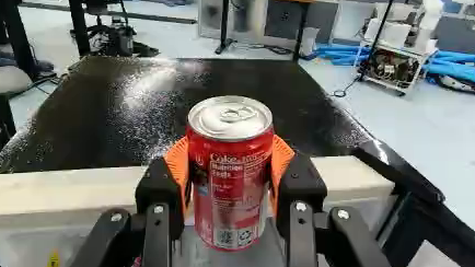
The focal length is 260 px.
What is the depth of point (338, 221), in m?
0.119
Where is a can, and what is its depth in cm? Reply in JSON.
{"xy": [231, 128], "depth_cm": 15.8}
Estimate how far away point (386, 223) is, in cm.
30.8
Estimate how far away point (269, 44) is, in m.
3.444
